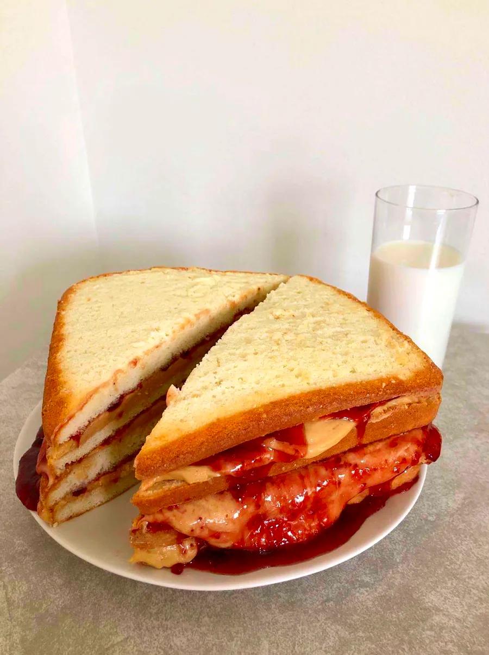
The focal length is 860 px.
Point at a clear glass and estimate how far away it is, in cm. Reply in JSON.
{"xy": [419, 259], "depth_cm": 64.9}
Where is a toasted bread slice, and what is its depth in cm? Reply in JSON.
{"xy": [287, 373], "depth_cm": 53.0}
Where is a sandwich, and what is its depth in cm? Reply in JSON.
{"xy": [285, 430], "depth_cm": 50.6}
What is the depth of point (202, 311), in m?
0.610
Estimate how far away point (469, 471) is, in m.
0.590
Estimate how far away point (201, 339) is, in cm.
62.4
